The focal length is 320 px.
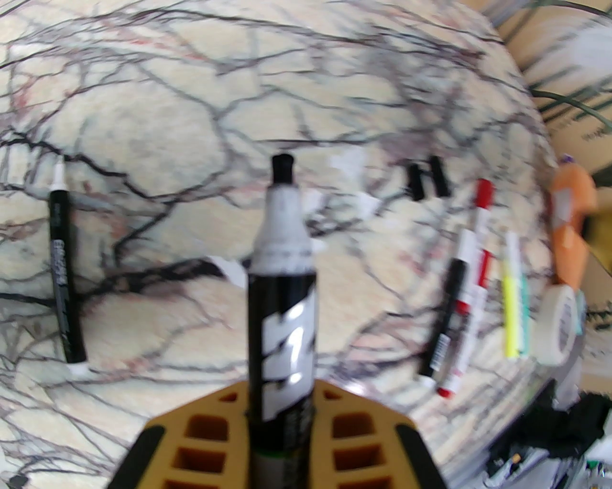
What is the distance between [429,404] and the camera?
22.5 cm

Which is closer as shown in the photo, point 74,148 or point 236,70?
point 74,148

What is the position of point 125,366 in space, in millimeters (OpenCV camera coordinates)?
(-94, 80, 166)

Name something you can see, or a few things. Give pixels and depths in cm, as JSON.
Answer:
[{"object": "uncapped marker", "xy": [281, 287], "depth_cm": 6.3}]

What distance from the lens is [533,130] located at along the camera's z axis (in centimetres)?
38.7

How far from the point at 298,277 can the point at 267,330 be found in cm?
1.2

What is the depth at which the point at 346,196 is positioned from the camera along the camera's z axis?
23.2 centimetres

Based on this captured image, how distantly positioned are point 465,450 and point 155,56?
48.1 centimetres

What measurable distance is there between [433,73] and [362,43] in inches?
4.01

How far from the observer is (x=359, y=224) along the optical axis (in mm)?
231

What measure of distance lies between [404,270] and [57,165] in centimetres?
26.6

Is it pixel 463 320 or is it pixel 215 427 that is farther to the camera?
pixel 463 320

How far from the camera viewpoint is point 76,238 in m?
0.17

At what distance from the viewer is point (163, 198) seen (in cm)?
19.1

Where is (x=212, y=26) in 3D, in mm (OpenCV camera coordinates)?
(-57, -180, 225)

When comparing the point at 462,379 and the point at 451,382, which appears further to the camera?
the point at 462,379

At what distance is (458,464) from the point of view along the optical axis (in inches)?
8.92

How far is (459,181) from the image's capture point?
278 millimetres
